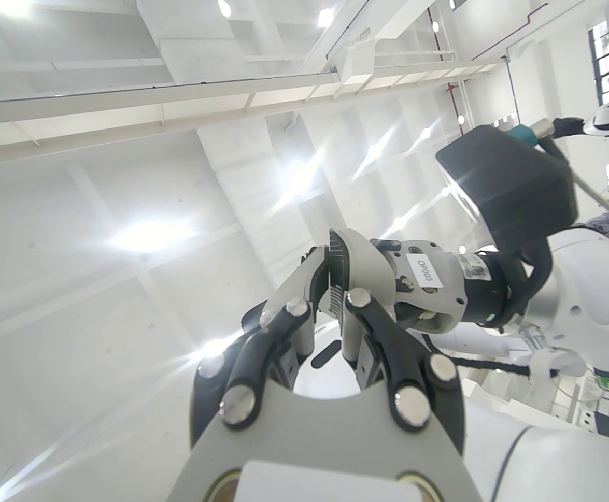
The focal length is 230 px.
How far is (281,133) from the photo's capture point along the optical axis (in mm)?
3111

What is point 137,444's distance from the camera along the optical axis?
7.431 ft

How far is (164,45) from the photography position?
82.16 inches

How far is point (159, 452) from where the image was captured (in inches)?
92.27

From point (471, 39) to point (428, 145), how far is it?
2321mm

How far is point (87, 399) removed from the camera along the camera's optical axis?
213.4 cm

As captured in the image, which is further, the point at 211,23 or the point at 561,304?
the point at 211,23

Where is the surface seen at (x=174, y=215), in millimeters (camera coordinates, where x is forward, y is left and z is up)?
(2446, 1269, 367)

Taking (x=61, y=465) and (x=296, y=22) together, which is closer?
(x=61, y=465)

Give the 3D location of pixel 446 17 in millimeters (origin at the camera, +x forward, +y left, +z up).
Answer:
(4204, -2904, 4756)

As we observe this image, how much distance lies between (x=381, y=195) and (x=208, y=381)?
12.997ft

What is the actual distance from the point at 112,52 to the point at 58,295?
2257mm

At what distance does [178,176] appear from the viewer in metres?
2.519

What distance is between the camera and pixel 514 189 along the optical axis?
111mm

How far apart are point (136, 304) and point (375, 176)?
345.2 centimetres

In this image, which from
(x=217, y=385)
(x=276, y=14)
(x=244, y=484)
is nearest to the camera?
(x=244, y=484)

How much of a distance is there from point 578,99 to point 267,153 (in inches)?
221.99

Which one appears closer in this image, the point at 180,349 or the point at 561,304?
the point at 561,304

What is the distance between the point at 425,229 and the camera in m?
4.191

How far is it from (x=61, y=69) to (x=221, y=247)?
190.0cm

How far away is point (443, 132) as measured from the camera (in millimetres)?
4480

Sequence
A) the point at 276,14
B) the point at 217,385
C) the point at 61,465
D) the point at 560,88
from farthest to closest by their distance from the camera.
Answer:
the point at 560,88, the point at 276,14, the point at 61,465, the point at 217,385

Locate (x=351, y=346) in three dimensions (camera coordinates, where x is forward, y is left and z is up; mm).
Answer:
(100, -21, -41)
